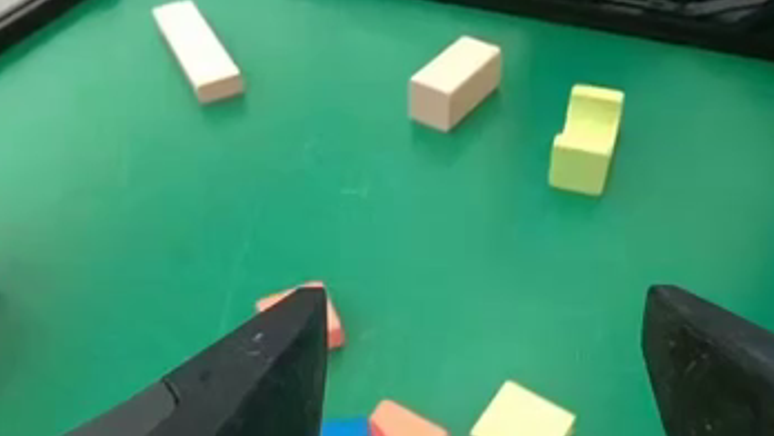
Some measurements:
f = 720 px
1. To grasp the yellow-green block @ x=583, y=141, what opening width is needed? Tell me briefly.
Maybe 3.0 centimeters.
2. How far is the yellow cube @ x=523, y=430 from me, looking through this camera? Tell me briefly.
27.5 centimeters from the camera.
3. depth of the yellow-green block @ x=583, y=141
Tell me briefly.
The yellow-green block @ x=583, y=141 sits about 38.8 centimeters away.
